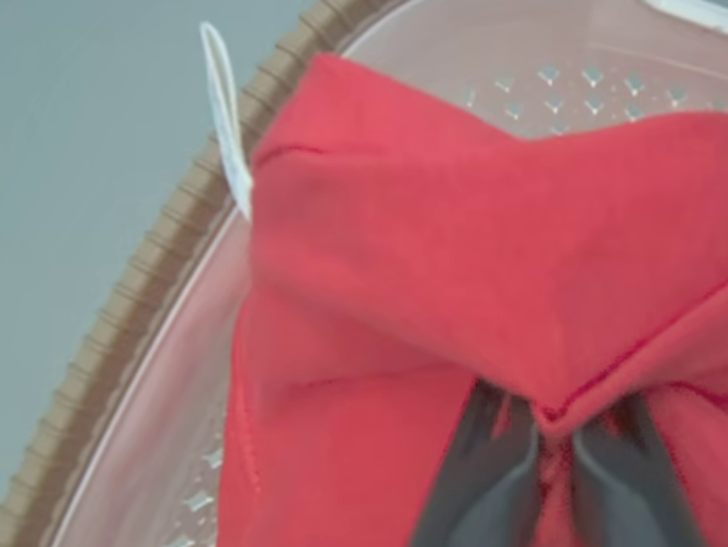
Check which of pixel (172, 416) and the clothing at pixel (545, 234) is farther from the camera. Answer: pixel (172, 416)
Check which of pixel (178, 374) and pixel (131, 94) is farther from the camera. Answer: pixel (131, 94)
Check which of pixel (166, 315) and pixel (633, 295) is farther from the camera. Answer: pixel (166, 315)
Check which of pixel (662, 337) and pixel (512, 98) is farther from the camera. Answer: pixel (512, 98)
